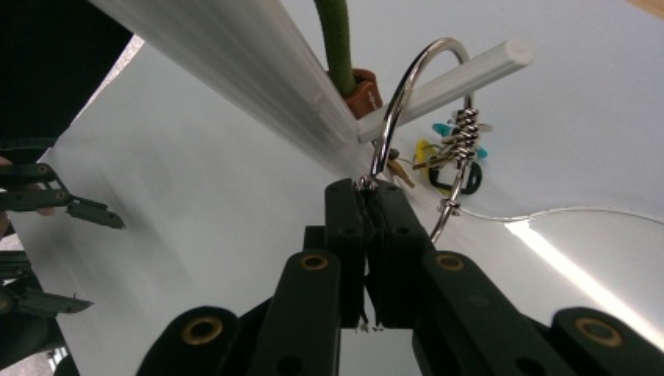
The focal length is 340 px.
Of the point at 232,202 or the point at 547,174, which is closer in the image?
the point at 547,174

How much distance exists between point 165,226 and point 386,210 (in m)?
0.27

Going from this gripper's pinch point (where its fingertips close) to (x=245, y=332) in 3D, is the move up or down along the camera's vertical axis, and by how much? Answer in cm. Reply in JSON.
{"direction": "down", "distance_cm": 1.9}

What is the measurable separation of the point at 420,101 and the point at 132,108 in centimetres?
35.1

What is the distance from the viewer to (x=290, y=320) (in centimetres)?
5.6

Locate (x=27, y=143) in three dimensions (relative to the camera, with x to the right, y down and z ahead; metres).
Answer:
(-0.305, -0.044, 0.339)

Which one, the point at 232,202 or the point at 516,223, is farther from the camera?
the point at 232,202

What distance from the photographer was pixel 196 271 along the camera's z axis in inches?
11.14

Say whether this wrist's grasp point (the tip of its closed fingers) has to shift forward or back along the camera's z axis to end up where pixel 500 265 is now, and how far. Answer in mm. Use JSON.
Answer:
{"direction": "forward", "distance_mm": 91}

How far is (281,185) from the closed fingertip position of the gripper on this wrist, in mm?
167

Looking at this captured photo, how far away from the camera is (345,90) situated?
106 mm

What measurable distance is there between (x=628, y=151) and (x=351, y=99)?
0.632 feet

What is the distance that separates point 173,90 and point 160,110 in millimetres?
23

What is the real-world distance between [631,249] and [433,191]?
0.364 feet

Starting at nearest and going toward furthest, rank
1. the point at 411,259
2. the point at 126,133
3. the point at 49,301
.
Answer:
the point at 411,259, the point at 49,301, the point at 126,133

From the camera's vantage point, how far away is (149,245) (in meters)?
0.30

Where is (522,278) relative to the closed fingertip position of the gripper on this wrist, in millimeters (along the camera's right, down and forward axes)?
(103, 47, 86)

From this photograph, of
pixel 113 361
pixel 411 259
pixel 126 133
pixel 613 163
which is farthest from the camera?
pixel 126 133

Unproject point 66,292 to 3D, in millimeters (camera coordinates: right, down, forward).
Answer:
(-255, 101, 325)

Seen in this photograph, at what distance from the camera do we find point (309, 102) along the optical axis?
7.4 centimetres

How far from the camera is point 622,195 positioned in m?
0.20

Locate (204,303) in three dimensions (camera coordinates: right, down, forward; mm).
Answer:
(-103, 94, 276)

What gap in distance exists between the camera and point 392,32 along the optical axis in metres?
0.26

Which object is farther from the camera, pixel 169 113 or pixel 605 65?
pixel 169 113

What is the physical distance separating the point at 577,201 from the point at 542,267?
46mm

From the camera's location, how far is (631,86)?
20.6cm

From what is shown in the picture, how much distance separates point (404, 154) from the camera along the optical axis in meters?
0.24
